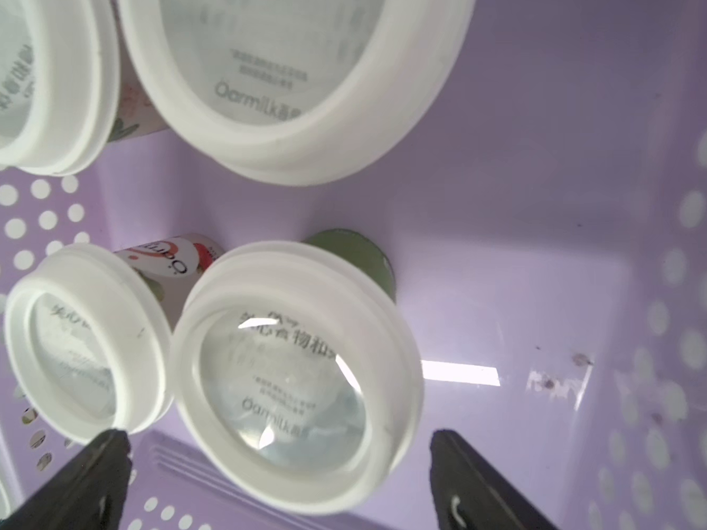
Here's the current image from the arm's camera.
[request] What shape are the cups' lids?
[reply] The lids are round.
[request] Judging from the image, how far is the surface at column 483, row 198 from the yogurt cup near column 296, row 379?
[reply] 8.8 centimeters
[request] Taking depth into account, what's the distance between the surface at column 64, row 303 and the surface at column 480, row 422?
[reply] 17.1 centimeters
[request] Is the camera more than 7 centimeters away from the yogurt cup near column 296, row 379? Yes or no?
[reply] yes
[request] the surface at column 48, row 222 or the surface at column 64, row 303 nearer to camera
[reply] the surface at column 64, row 303
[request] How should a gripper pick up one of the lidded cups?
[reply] Grip gently around the lid's rim
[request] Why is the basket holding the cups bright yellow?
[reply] The basket isn't yellow; it is light purple.
